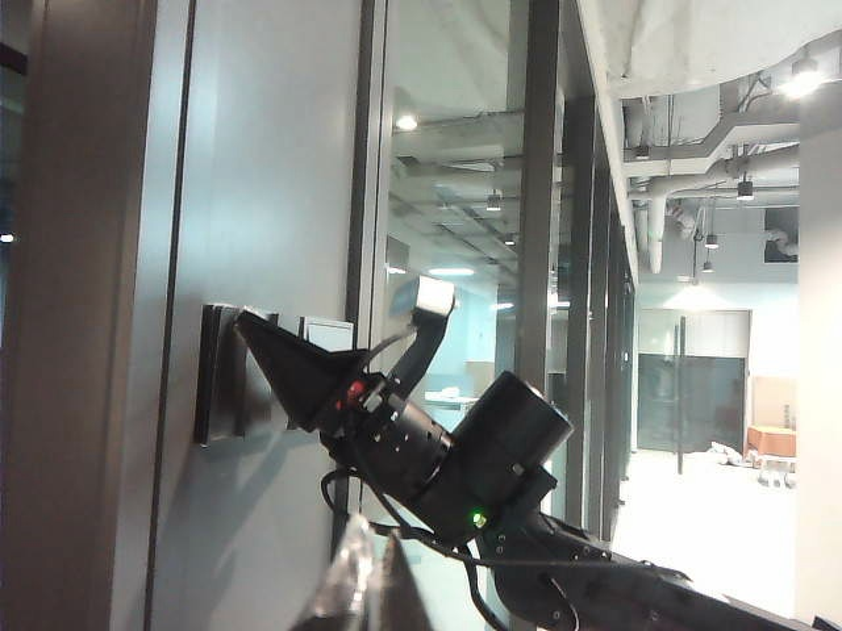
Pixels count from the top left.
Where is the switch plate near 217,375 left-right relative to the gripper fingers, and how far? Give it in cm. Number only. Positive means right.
-12.9
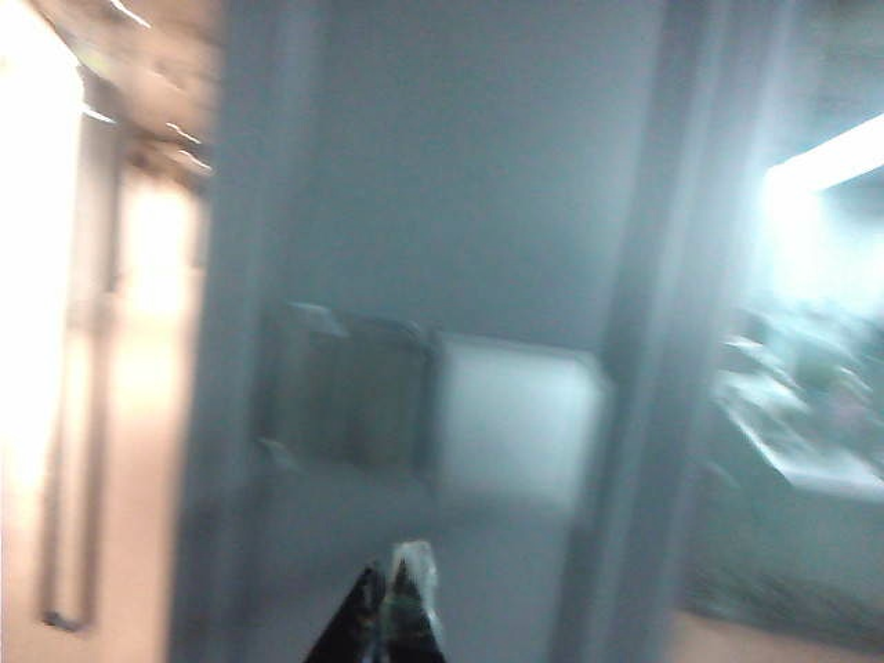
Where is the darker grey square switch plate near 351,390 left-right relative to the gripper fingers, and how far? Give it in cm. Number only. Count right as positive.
-5.5
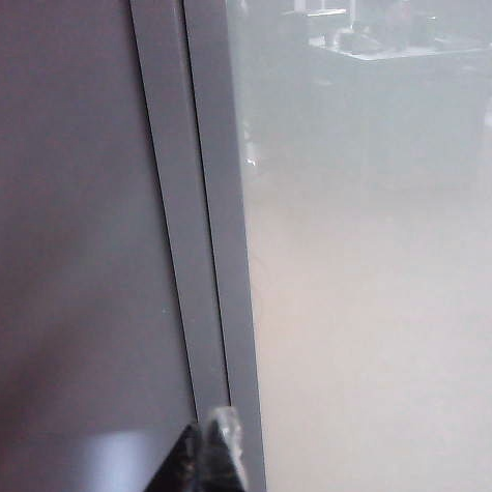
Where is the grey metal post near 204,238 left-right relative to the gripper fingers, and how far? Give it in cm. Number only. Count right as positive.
-2.8
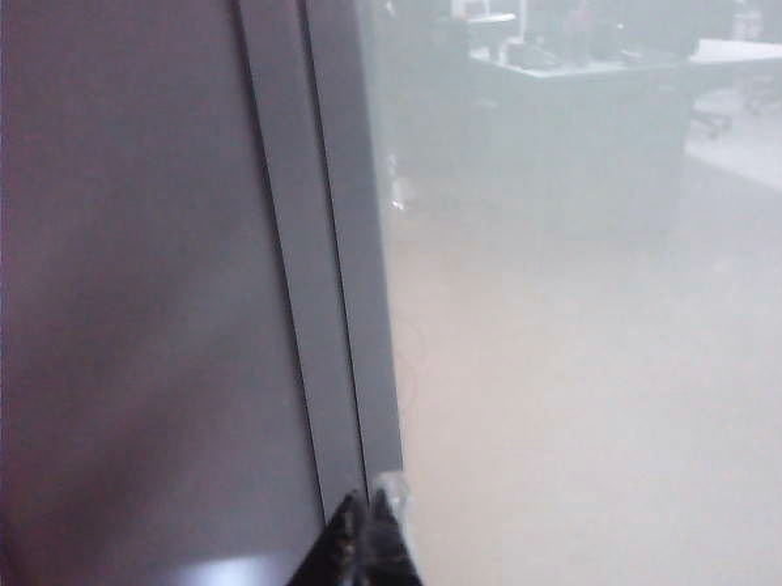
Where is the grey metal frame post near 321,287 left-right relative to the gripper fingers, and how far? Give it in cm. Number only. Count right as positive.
-5.4
